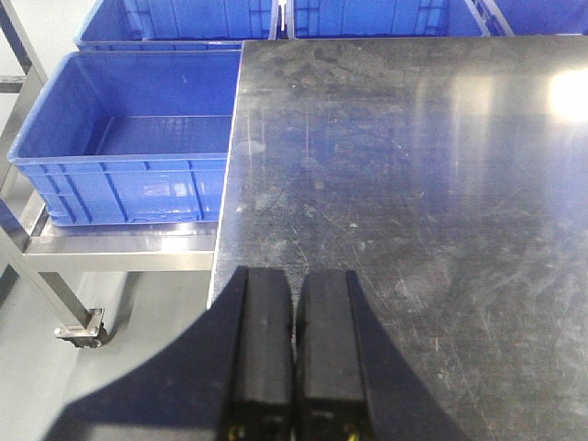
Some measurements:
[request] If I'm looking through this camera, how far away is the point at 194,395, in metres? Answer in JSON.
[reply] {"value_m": 0.067}
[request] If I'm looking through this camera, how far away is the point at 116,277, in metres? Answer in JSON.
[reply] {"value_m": 1.246}
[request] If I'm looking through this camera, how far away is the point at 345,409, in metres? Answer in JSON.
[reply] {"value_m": 0.075}
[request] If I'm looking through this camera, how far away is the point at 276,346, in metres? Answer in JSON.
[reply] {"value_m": 0.089}
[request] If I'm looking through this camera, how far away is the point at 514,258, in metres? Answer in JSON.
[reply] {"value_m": 0.291}
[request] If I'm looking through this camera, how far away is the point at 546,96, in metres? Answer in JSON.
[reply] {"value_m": 0.411}
